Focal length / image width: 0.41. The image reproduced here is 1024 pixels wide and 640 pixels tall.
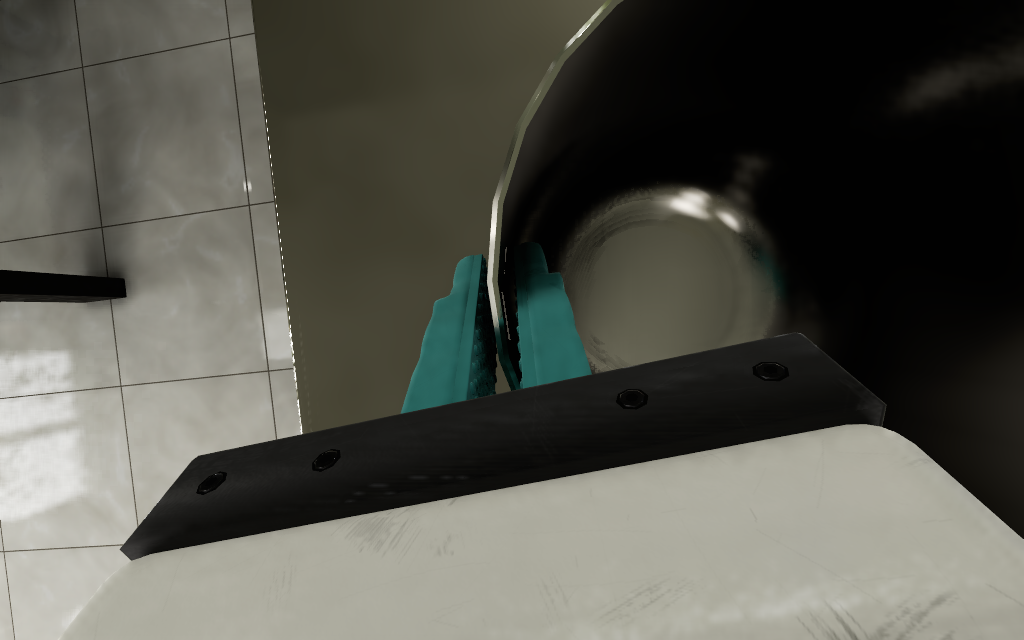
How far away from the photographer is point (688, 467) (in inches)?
2.14

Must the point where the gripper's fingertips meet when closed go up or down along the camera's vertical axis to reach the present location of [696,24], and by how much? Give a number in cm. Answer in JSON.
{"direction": "up", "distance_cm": 9.2}

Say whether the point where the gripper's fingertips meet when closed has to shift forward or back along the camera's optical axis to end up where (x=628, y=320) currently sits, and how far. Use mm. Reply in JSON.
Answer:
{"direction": "forward", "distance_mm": 106}

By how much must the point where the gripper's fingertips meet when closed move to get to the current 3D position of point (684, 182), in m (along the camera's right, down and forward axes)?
(0.112, -0.068, 0.095)

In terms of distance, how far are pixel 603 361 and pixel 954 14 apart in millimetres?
211

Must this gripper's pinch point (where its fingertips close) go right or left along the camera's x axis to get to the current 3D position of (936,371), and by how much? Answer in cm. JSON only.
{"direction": "right", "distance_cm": 18.6}

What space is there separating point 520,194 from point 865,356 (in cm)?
19.7

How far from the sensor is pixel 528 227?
0.819 ft

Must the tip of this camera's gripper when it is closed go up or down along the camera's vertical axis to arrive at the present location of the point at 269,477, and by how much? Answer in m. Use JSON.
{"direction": "down", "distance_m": 0.044}

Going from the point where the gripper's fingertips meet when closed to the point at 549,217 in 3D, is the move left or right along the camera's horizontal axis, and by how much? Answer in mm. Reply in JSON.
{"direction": "right", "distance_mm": 26}

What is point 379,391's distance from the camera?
0.360 metres

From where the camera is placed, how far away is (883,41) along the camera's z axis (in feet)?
0.539

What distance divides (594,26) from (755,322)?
22.3 cm

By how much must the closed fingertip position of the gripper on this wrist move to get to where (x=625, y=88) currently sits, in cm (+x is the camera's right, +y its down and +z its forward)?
(5.4, -8.5, 1.4)

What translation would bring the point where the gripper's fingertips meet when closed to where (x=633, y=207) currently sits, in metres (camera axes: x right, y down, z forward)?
(0.082, -0.055, 0.104)

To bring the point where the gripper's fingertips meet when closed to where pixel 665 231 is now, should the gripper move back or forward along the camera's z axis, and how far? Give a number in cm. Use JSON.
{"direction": "forward", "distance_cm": 10.6}

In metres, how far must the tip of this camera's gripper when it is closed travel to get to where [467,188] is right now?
0.187

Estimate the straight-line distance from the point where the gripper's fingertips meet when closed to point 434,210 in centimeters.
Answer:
19.0

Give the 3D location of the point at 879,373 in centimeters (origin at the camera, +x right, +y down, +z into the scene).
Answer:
(18.0, 2.6, 21.7)

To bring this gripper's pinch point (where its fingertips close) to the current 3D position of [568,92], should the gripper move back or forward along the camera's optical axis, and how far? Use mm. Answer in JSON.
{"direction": "back", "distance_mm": 31}
